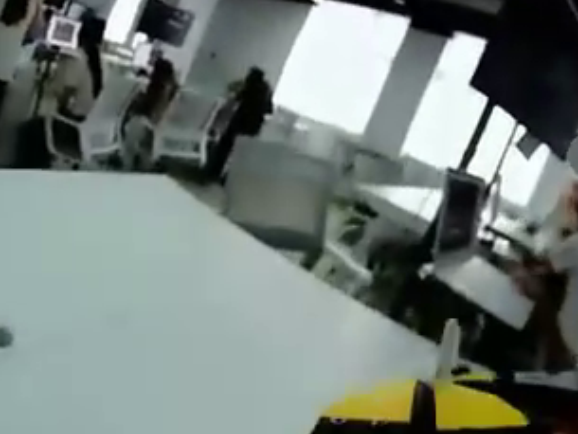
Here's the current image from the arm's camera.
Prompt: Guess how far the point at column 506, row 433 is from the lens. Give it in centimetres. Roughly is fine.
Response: 7 cm

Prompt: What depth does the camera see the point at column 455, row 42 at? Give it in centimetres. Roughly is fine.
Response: 432 cm

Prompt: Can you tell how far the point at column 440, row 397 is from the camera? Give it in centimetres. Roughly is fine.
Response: 9 cm

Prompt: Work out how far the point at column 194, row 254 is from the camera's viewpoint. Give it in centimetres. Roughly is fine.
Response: 83 cm

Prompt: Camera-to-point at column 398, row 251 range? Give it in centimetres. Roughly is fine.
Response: 225 cm

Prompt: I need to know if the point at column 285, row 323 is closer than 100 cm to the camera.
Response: yes

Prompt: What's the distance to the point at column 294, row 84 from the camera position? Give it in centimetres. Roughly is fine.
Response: 545 cm

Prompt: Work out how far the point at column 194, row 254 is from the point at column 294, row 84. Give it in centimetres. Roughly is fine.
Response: 500 cm

